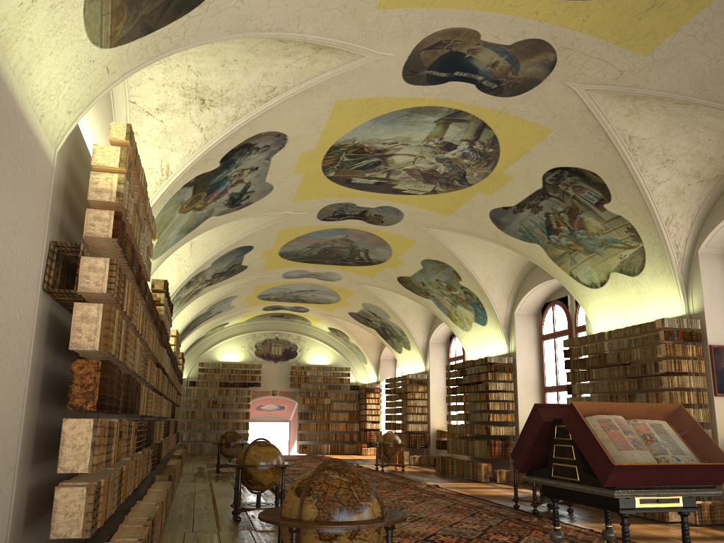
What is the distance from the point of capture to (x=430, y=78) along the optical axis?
1066cm

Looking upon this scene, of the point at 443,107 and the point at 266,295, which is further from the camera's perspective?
the point at 266,295

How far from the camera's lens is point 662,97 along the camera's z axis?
33.3ft

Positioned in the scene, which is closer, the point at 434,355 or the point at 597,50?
the point at 597,50

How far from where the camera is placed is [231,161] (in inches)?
455

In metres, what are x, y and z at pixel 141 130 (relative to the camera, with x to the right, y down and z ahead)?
(-3.47, -2.42, 9.87)

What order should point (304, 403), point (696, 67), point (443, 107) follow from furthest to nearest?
point (304, 403)
point (443, 107)
point (696, 67)

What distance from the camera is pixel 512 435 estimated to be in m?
19.4

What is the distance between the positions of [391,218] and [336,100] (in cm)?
726

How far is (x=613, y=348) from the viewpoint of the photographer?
45.5 feet

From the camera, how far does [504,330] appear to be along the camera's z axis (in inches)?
804

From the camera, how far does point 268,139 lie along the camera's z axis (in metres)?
11.5

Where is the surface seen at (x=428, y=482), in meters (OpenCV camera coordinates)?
(1.99, 5.98, 18.90)

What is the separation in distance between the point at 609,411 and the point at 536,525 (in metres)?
5.84

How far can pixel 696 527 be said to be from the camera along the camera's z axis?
36.6ft

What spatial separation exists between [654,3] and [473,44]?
8.37ft

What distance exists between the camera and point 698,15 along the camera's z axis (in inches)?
334

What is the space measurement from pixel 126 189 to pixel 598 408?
524 centimetres

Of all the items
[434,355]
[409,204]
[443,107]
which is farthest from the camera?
[434,355]

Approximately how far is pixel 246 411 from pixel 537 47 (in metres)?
28.8

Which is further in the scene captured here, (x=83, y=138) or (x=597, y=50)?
(x=597, y=50)

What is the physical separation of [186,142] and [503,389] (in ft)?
43.4

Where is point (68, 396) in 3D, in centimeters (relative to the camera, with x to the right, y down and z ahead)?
(-275, 106, 588)
